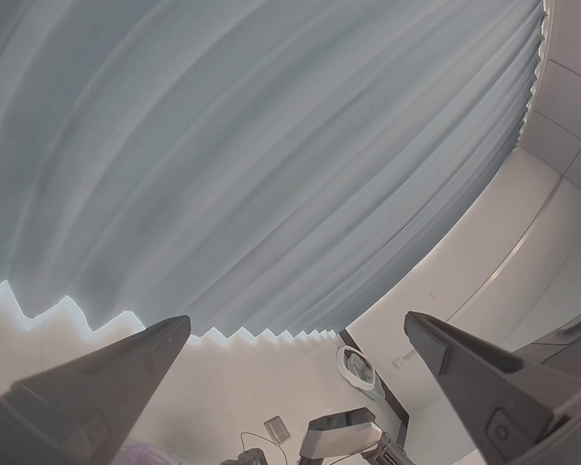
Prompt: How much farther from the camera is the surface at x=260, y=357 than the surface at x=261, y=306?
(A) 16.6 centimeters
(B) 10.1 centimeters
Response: (A)

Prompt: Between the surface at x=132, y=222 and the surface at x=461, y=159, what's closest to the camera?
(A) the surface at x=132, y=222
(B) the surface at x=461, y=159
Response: (A)

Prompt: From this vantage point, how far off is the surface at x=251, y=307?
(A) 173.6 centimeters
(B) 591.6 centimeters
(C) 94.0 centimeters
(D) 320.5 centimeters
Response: (C)

